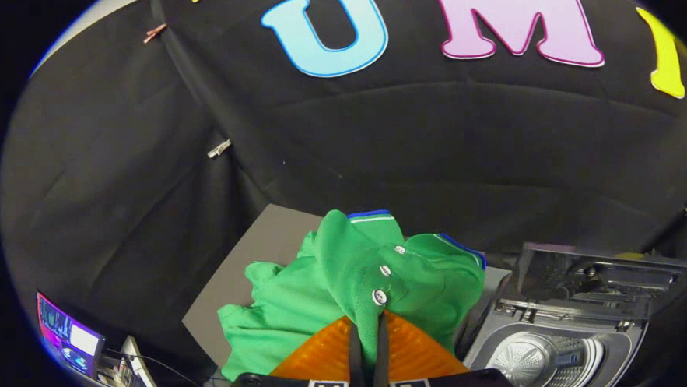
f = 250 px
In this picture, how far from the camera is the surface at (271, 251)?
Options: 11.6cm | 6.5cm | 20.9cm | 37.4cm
37.4cm
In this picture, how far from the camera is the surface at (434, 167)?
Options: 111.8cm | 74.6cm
74.6cm
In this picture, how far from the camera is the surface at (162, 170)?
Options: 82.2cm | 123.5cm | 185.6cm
82.2cm
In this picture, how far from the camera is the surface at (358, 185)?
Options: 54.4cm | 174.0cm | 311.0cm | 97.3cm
97.3cm
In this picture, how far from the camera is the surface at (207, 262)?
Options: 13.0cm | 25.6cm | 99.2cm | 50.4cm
99.2cm
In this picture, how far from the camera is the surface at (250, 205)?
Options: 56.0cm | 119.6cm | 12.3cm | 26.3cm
119.6cm
